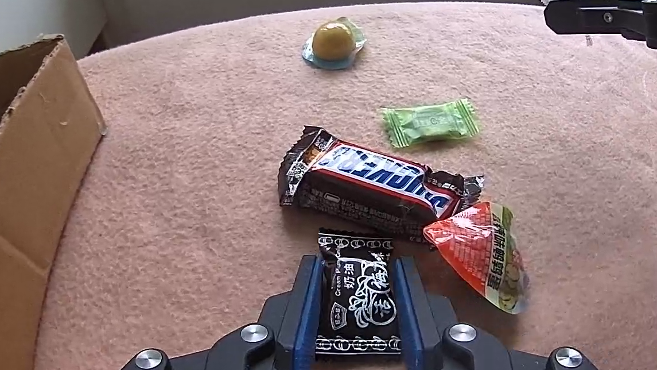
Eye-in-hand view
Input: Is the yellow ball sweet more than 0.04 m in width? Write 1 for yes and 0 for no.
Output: 0
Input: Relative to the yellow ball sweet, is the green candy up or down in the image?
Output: down
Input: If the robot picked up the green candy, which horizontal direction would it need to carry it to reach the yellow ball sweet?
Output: left
